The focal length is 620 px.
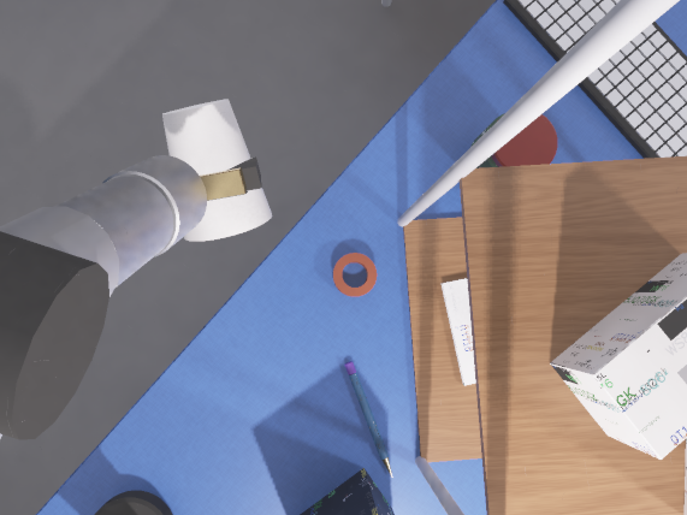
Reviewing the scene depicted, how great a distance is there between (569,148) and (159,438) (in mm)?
631

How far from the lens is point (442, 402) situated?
0.77m

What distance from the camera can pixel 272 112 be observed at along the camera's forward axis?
1732 mm

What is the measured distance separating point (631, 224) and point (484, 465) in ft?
0.70

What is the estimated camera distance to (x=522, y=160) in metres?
0.69

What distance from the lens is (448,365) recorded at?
2.530ft

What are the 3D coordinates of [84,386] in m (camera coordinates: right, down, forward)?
(-0.690, 0.345, 1.657)

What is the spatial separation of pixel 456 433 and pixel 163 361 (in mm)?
1101

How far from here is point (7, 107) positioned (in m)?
1.70

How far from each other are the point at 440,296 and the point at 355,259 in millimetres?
117

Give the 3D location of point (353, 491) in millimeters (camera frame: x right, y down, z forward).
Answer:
(11, 265, 708)

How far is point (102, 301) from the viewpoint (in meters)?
0.28

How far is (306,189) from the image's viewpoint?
5.647ft

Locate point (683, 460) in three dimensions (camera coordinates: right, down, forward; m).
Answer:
(0.254, 0.151, 0.468)

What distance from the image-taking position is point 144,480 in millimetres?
752

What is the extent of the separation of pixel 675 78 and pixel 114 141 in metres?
1.39

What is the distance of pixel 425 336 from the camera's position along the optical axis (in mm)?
772
